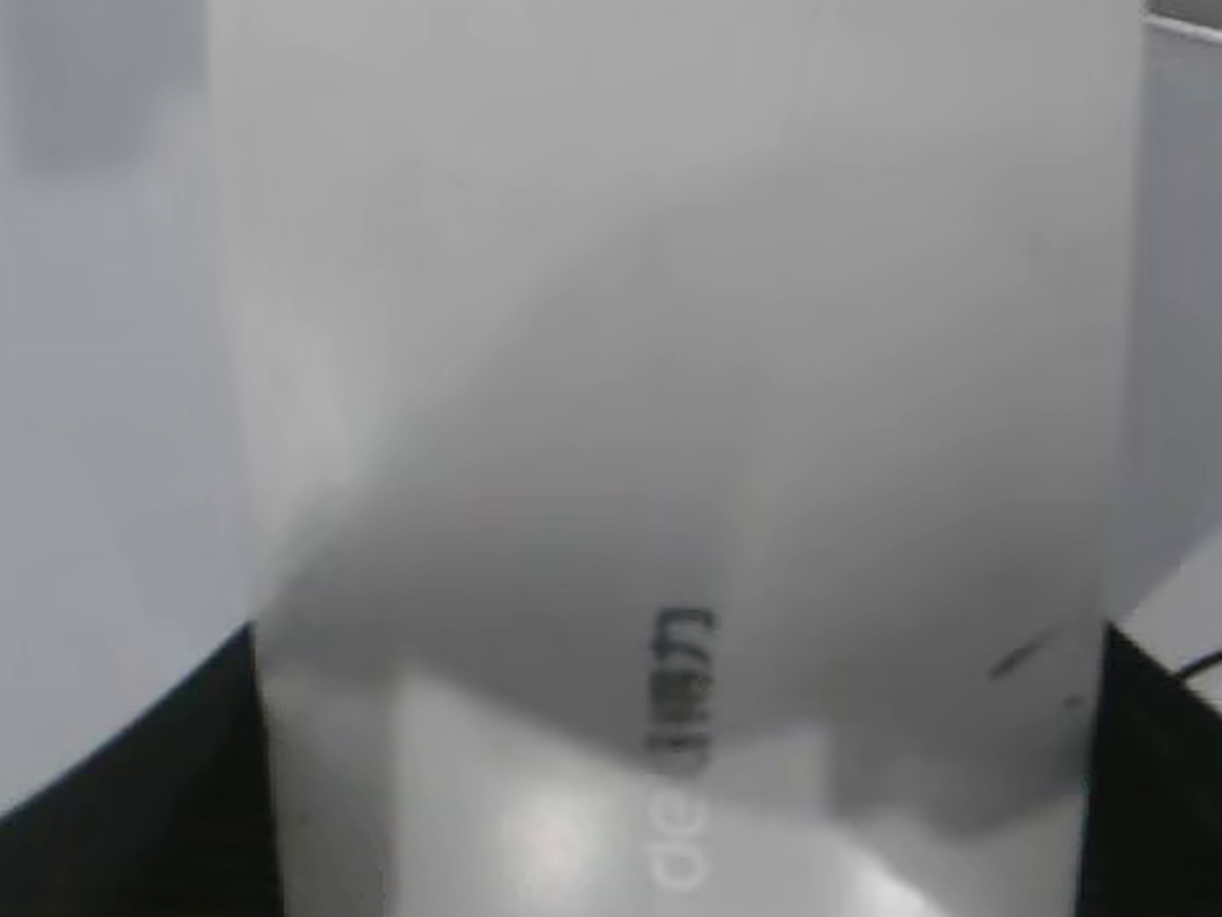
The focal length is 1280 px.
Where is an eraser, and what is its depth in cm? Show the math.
Pixel: (681, 415)
Endpoints: (248, 440), (1116, 440)
Size in pixels = 1116 - 248 = 868 px
Real size: about 5.9 cm
Distance from the camera = focal length * real size / size in pixels = 1280 * 5.9 / 868 = 8.7 cm
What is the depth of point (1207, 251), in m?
0.105
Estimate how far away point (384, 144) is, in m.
0.081
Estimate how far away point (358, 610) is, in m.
0.090
